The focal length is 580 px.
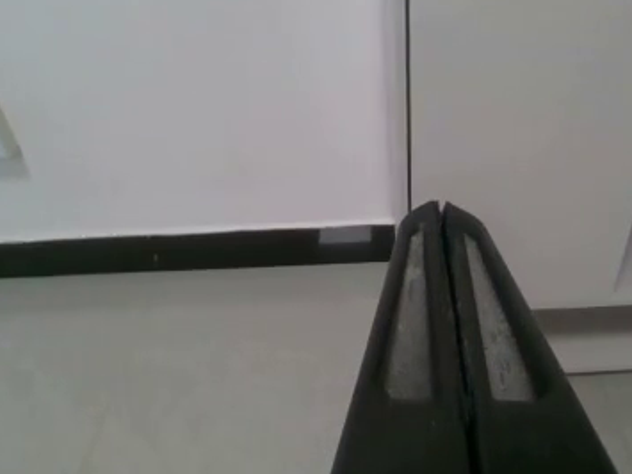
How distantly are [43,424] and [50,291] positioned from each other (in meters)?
0.230

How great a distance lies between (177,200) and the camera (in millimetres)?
867

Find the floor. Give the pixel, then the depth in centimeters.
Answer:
(95, 401), 77.3 centimeters

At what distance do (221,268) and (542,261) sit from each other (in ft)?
1.636

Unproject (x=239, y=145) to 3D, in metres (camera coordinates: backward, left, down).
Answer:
(-0.811, 0.101, -0.124)

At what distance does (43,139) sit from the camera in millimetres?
824

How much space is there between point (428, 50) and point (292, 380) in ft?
1.523

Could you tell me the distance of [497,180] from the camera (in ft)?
1.777

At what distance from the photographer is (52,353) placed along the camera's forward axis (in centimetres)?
83.9

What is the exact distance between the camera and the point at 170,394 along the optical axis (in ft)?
2.522

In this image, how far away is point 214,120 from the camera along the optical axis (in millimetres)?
794

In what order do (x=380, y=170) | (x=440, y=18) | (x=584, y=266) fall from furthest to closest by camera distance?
(x=380, y=170), (x=584, y=266), (x=440, y=18)

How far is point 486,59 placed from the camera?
47.1 cm

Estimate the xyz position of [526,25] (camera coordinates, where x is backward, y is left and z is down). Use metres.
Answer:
(-0.453, -0.169, -0.170)

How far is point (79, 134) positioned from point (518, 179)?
1.901ft

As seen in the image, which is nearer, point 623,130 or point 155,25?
point 623,130

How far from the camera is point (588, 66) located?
1.542 feet

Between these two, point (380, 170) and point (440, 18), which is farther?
point (380, 170)
